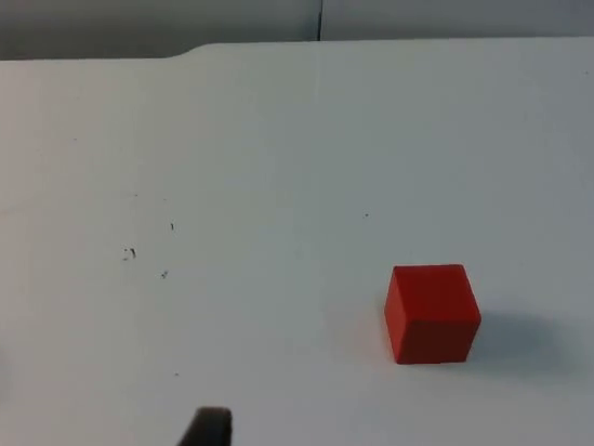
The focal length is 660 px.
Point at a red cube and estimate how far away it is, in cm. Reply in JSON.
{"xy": [432, 312], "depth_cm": 42.9}
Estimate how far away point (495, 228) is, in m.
0.552
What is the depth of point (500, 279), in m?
0.515
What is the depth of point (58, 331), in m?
0.487
